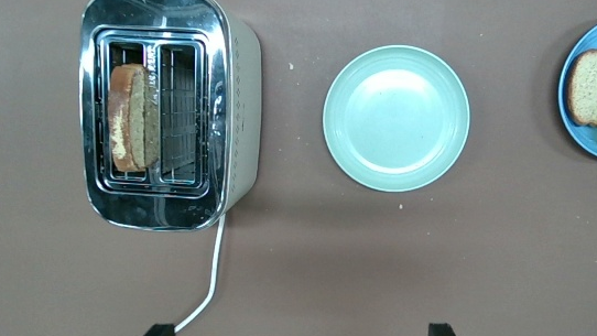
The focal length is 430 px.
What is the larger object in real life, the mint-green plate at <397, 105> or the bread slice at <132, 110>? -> The mint-green plate
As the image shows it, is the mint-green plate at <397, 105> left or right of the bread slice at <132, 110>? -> Right
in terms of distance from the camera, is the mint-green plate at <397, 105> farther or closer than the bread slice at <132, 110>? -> Farther
